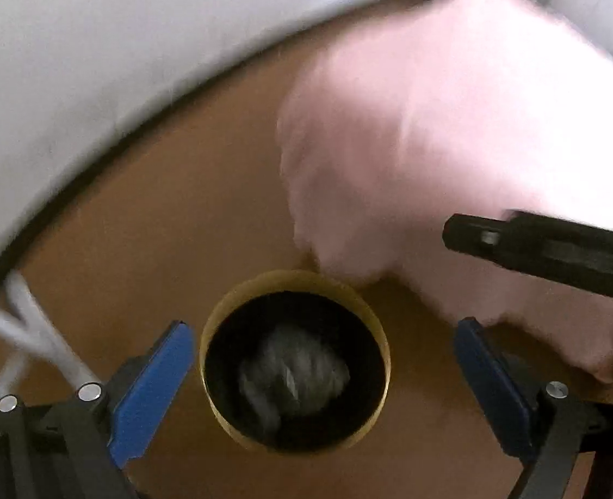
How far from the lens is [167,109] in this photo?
2.854 ft

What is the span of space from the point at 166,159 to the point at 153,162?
0.038 m

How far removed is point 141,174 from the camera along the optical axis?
2.565 ft

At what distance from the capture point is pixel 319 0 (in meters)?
1.074

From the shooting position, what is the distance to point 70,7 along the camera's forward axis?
1.306 feet

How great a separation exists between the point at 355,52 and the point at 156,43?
574 millimetres

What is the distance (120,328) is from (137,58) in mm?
631

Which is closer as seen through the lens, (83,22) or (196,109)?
(83,22)

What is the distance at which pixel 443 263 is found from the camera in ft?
1.343

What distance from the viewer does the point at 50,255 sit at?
640mm

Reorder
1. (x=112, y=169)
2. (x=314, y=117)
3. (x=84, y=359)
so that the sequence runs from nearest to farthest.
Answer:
(x=314, y=117), (x=84, y=359), (x=112, y=169)

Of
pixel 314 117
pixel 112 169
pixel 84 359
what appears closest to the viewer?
pixel 314 117

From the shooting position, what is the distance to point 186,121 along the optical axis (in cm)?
89.2

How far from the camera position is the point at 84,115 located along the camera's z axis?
0.630m

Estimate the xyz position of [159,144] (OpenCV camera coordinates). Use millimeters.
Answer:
(-410, -283, 836)

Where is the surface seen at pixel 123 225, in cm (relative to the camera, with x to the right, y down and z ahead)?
(-43.0, -5.1, 70.9)

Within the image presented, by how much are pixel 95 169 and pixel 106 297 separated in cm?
36.5

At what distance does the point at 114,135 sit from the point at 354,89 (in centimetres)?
69.5

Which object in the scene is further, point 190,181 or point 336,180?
point 190,181

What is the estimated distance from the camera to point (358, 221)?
1.492 feet

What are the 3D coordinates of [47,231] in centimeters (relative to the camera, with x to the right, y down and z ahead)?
(-65.6, -3.3, 66.4)

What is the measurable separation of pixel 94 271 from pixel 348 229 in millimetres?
564

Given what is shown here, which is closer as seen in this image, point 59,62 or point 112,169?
point 59,62
